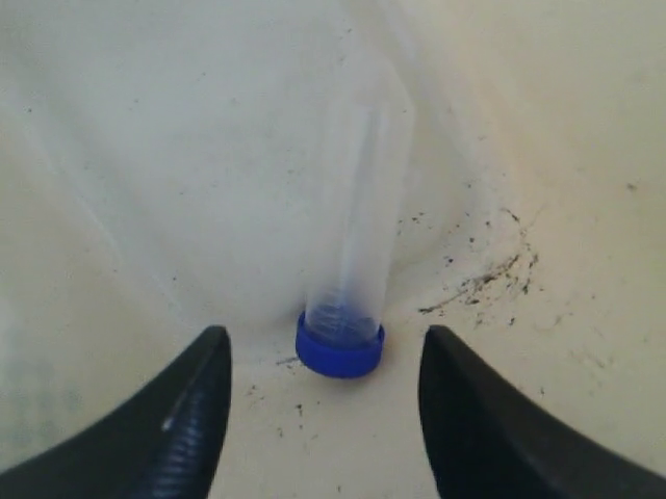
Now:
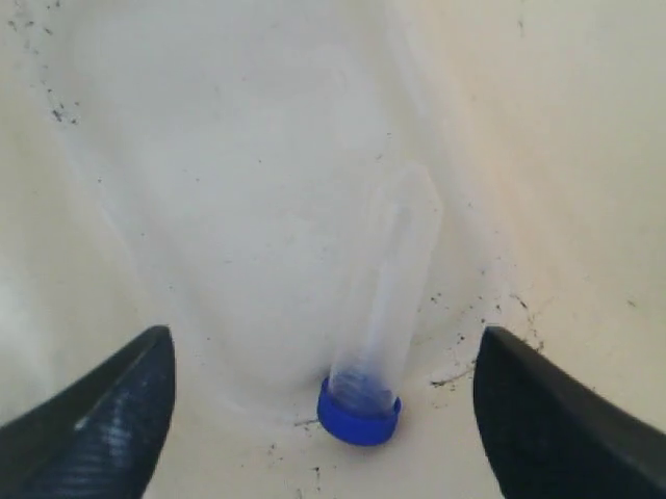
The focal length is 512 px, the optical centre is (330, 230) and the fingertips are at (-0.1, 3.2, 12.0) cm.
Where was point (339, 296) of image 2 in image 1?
[308, 224]
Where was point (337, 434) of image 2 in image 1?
[319, 369]
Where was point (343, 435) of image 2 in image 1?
[325, 370]
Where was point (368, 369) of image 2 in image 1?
[346, 299]
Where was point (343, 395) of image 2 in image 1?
[322, 329]
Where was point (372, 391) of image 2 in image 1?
[352, 321]
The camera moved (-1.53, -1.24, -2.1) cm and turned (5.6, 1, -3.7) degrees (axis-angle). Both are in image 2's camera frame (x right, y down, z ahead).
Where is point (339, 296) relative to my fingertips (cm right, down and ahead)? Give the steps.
Same point in image 1: (308, 224)
Lens distortion: small
With the camera's turn undone = (308, 224) rotated by (-5.6, -1, 3.7) degrees = (298, 272)
Parallax in x = 298 - 339 = -41 px
Pixels from centre = 298 - 330 = -32 px
Depth = (focal length * move right - pixels from centre * move ahead) / parallax = (512 * (-1.53) - (-32) * (-2.1)) / (-41) = (-783.36 - 67.2) / (-41) = -850.56 / (-41) = 20.7 cm
Right of the camera = (x - centre x) * depth / focal length = (339 - 330) * 20.7 / 512 = 0.4 cm
Down from the camera = (y - centre y) * depth / focal length = (296 - 230) * 20.7 / 512 = 2.7 cm
Offset = (right, down, depth) - fingertips = (0.4, 2.7, 20.7) - (-0.1, 3.2, 12.0) = (0.5, -0.5, 8.7) cm
Between the fingers? no
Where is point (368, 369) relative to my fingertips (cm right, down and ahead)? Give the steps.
Same point in image 1: (346, 299)
Lens distortion: small
With the camera's turn undone = (346, 299) rotated by (-5.6, -1, 3.7) degrees = (331, 351)
Parallax in x = 331 - 368 = -37 px
Pixels from centre = 331 - 330 = 1 px
Depth = (focal length * move right - pixels from centre * move ahead) / parallax = (512 * (-1.53) - 1 * (-2.1)) / (-37) = (-783.36 - (-2.1)) / (-37) = -781.26 / (-37) = 21.1 cm
Right of the camera = (x - centre x) * depth / focal length = (368 - 330) * 21.1 / 512 = 1.6 cm
Down from the camera = (y - centre y) * depth / focal length = (369 - 230) * 21.1 / 512 = 5.7 cm
Offset = (right, down, depth) - fingertips = (1.6, 5.7, 21.1) - (-0.1, 3.2, 12.0) = (1.7, 2.5, 9.1) cm
Between the fingers? no
